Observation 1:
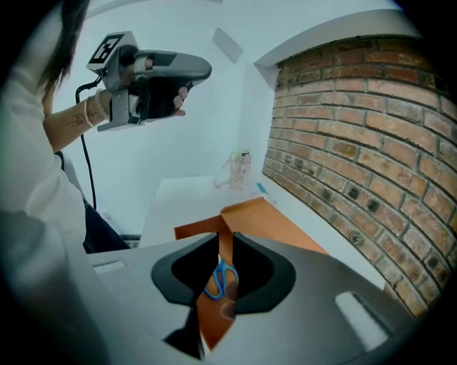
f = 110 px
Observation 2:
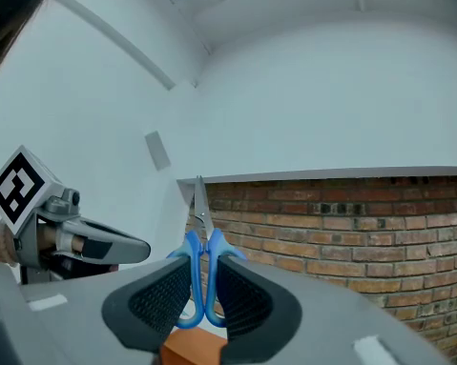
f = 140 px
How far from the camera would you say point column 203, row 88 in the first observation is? 0.42 metres.
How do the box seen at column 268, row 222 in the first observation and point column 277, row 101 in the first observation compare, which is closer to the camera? The box seen at column 268, row 222 in the first observation.
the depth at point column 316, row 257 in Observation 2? 0.49 metres.
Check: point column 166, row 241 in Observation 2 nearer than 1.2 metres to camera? Yes.
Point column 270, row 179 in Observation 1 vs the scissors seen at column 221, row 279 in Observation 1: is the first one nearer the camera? No.
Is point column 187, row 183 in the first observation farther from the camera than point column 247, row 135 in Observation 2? No.
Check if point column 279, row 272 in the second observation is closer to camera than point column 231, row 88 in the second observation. Yes.
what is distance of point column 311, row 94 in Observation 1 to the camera 0.31 metres.
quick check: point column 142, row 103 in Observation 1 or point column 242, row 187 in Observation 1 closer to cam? Point column 142, row 103 in Observation 1.
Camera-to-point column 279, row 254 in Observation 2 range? 0.56 metres.
